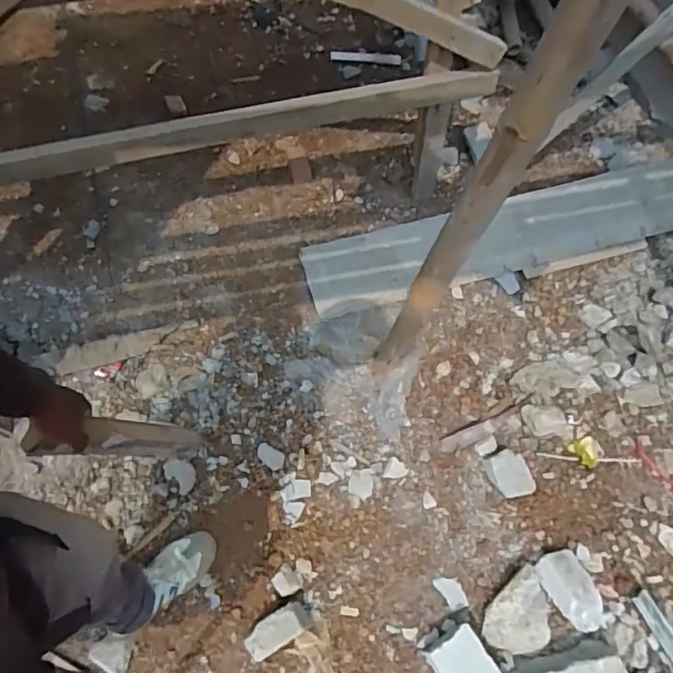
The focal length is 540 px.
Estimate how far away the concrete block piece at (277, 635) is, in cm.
116.8
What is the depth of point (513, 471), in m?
1.321
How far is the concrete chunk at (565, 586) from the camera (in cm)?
118.5
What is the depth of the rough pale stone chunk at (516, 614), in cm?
118.0
